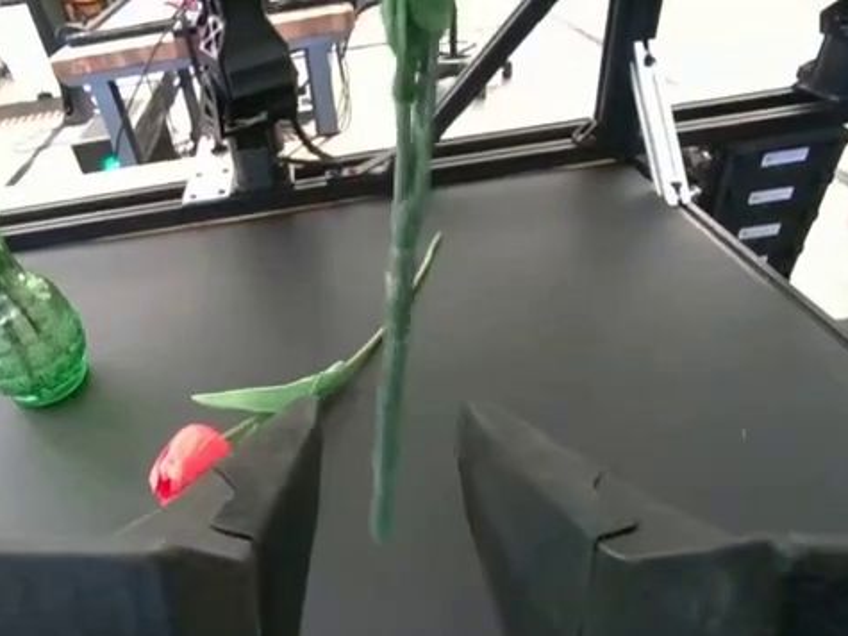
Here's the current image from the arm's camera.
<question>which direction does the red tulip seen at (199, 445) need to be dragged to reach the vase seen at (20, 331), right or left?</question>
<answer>left</answer>
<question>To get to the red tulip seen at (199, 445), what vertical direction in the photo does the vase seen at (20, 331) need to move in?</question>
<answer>down</answer>
